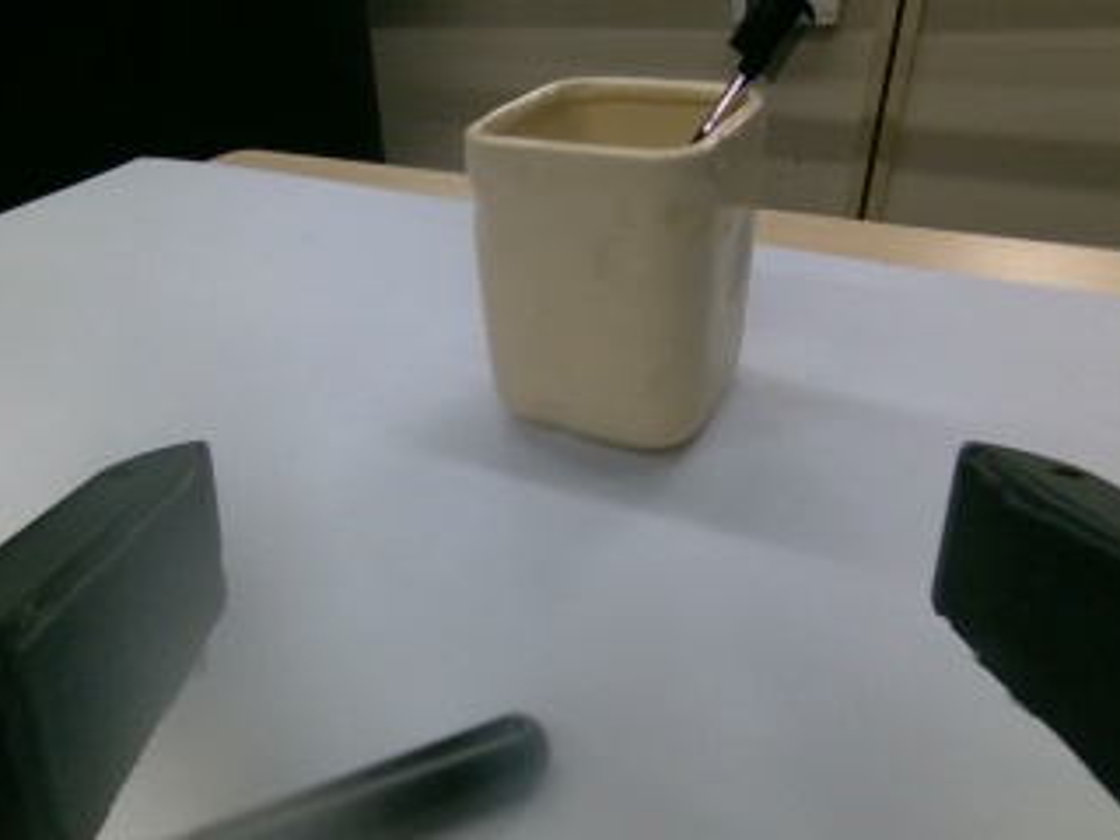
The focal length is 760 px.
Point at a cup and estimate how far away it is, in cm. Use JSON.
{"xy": [617, 201], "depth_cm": 21.6}
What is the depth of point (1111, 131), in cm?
117.7
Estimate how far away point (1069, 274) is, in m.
0.393
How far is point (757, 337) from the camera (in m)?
0.330
